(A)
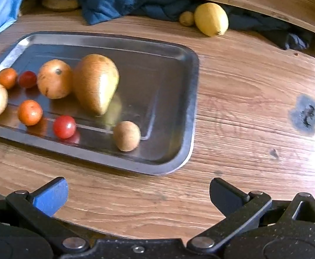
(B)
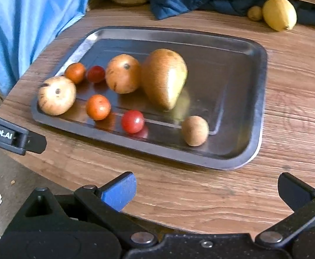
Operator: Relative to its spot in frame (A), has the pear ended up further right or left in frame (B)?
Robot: right
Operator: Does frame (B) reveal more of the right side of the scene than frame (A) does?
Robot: no
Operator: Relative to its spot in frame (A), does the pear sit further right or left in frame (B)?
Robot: right
